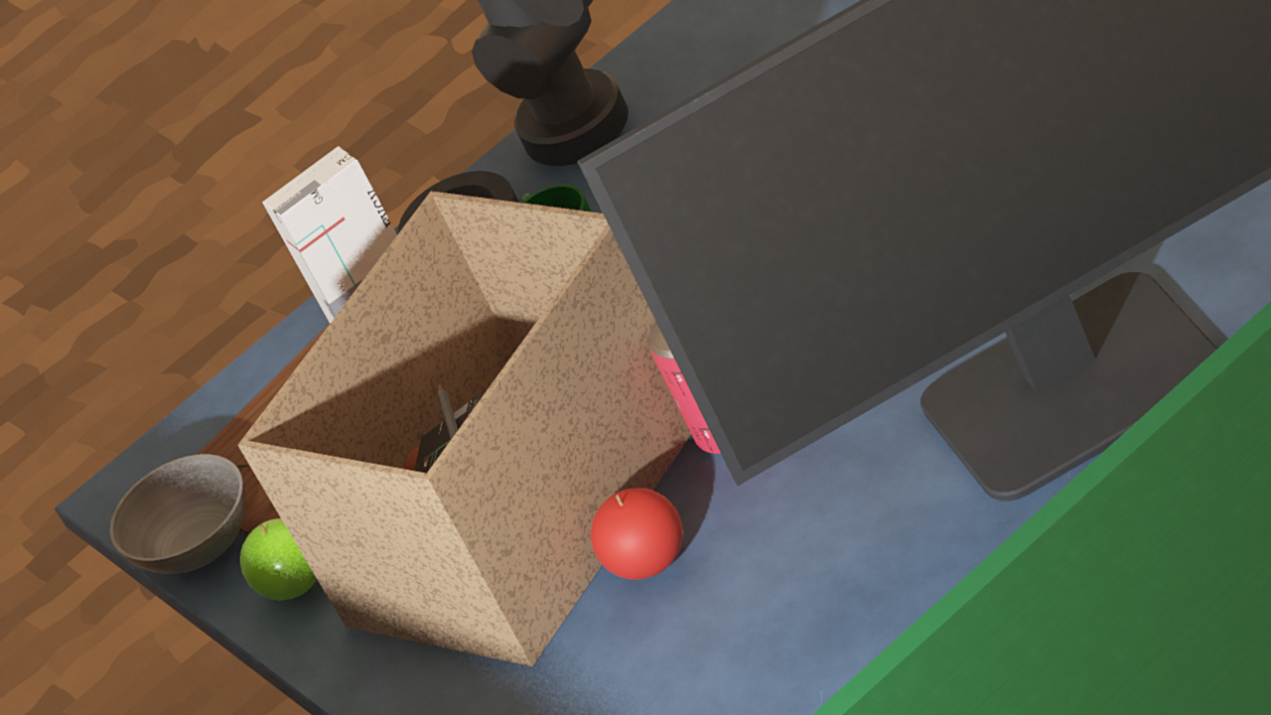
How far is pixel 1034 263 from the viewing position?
3.35 meters

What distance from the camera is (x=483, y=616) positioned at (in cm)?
341.1

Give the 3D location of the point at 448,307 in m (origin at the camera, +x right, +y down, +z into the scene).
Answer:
(-0.159, -0.042, 3.596)

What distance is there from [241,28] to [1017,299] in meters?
2.69

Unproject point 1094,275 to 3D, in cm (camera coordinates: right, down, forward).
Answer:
(36.6, -6.5, 338.2)

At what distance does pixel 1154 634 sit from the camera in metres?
3.15

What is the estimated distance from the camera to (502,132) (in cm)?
548.0

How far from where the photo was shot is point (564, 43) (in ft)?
12.61

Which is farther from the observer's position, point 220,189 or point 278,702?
point 220,189

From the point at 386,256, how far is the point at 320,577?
271 millimetres

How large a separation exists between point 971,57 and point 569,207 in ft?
2.04

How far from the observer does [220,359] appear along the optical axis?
5345 millimetres

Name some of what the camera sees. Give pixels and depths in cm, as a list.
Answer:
- bowl (181, 514): 372.1 cm
- monitor (943, 220): 329.7 cm

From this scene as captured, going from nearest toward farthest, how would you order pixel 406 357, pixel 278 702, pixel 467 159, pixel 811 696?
pixel 811 696 < pixel 406 357 < pixel 278 702 < pixel 467 159

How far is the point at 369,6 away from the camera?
580.4 cm

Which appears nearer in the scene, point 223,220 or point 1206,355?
point 1206,355

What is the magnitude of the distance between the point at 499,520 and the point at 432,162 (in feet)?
7.07

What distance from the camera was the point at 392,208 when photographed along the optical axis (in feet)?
17.87
